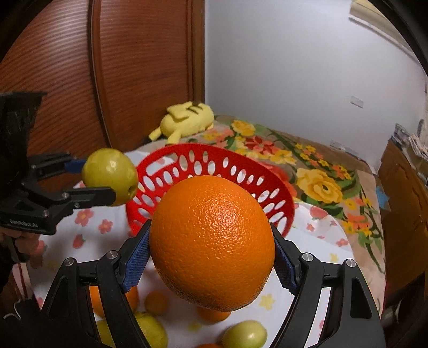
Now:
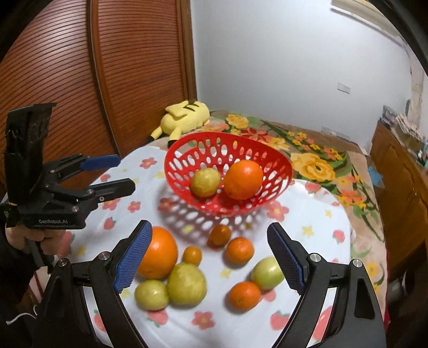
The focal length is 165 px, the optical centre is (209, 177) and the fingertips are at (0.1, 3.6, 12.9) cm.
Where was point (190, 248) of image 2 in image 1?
[152, 294]
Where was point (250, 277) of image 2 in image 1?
[221, 339]
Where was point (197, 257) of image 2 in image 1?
[162, 305]
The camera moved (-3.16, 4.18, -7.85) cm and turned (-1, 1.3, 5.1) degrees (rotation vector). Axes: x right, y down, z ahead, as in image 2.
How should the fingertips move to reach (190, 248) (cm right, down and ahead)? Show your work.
In image 1: (152, 294)
Lens distortion: too large to triangulate
Depth ≈ 24.8 cm
Right of the camera ≈ -3.2 cm
Down from the camera ≈ 11.5 cm
Offset = (right, down, depth) - fingertips = (-3.2, 11.5, 24.8) - (0.1, 3.6, 12.9) = (-3.3, 7.9, 11.9) cm
Between the fingers? no
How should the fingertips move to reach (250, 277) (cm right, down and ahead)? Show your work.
In image 1: (221, 339)
Lens distortion: too large to triangulate
Depth ≈ 22.9 cm
Right of the camera ≈ 6.6 cm
Down from the camera ≈ 16.4 cm
Offset = (right, down, depth) - fingertips = (6.6, 16.4, 22.9) - (0.1, 3.6, 12.9) = (6.5, 12.8, 10.0) cm
Between the fingers? no
